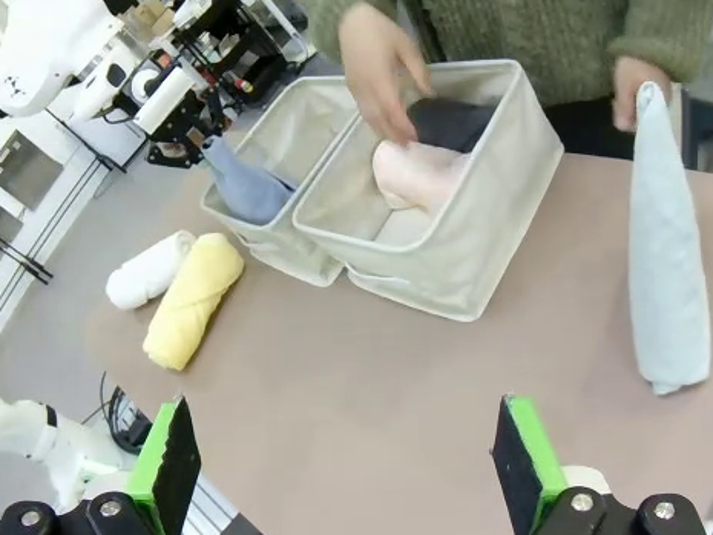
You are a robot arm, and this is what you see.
[request] quick q: pixel (315, 203) farther from cam than pixel (180, 293)? Return a boolean.
[reply] False
[request] Work out how far pixel (684, 416) is from the camera's viewpoint. [centimeters] Reply in plain English.
[reply] Seen from the camera, pixel (684, 416) lies at a depth of 43.8 centimetres.
[request] I need the actual distance from pixel (466, 471) to pixel (247, 400), not the on-screen one. [centimeters] Reply in plain English.
[reply] The Euclidean distance from pixel (466, 471) to pixel (247, 400) measures 34.2 centimetres.
